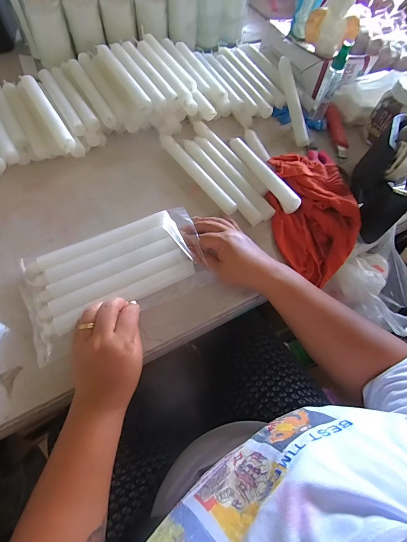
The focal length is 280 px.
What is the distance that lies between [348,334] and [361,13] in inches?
36.89

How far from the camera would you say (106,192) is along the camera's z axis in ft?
1.507

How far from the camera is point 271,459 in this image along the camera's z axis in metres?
0.227

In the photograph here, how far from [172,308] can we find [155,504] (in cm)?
25.4

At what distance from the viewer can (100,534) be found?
26.8 centimetres

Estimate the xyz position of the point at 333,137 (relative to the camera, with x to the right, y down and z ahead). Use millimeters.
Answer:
(260, -267, 565)

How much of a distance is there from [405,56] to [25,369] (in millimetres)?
1019

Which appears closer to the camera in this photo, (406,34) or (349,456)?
(349,456)

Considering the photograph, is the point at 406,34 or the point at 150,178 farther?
the point at 406,34

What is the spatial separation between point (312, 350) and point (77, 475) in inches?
11.40

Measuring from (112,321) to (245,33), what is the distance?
84.0cm

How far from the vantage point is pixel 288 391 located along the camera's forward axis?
0.454m

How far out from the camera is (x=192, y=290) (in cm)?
37.4

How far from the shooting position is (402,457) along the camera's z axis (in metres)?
0.189

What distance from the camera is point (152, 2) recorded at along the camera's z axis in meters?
0.603

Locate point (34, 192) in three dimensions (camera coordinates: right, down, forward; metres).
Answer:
(-0.270, -0.126, 0.453)

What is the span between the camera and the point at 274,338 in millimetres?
544

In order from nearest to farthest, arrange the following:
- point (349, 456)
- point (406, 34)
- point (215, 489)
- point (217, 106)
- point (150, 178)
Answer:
point (349, 456) → point (215, 489) → point (150, 178) → point (217, 106) → point (406, 34)

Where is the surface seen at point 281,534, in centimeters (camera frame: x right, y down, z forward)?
(4.7, 15.9, 17.0)

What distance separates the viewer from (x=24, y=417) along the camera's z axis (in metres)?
0.314

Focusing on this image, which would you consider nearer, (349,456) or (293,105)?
(349,456)

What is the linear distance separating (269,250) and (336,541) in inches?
12.94

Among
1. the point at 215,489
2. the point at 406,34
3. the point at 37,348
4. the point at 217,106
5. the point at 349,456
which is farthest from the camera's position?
the point at 406,34
